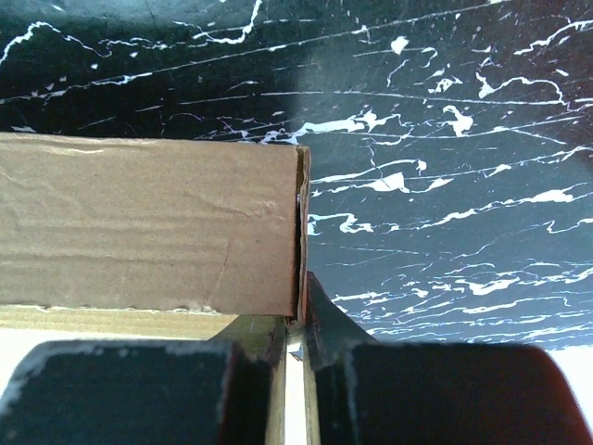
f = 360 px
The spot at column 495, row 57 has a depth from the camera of 14.7 cm.
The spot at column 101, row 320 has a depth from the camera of 17.7 cm.
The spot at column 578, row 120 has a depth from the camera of 17.7 cm.
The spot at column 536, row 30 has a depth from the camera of 13.9 cm.
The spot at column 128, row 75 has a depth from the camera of 14.4 cm.
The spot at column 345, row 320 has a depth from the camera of 8.8 cm.
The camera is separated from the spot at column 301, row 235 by 9.7 cm.
